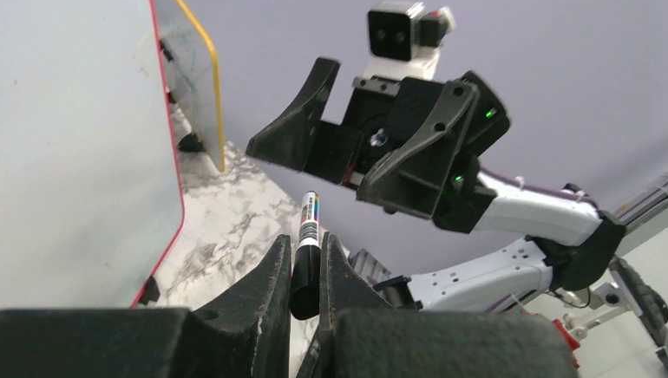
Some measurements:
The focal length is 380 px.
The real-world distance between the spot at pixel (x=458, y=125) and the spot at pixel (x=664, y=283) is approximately 2.916 meters.
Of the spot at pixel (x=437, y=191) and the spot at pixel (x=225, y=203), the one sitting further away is the spot at pixel (x=225, y=203).
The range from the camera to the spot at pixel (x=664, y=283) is 2.333 meters.
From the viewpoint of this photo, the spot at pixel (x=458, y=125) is 0.267 meters away.
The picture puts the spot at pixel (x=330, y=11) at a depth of 0.762 meters.
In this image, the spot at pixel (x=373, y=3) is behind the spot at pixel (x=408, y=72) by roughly 0.426 meters.
